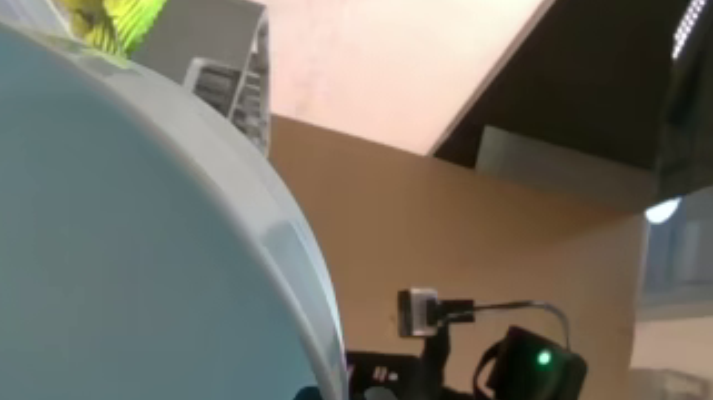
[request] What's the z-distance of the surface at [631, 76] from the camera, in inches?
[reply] 58.7 in
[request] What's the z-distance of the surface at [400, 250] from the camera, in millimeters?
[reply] 1228 mm
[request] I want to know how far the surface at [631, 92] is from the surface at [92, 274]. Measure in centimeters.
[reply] 150.8 cm
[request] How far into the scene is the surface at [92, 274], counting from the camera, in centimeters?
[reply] 12.9 cm
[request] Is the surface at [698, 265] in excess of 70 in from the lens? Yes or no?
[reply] Yes
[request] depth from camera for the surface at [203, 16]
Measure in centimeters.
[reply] 60.2 cm
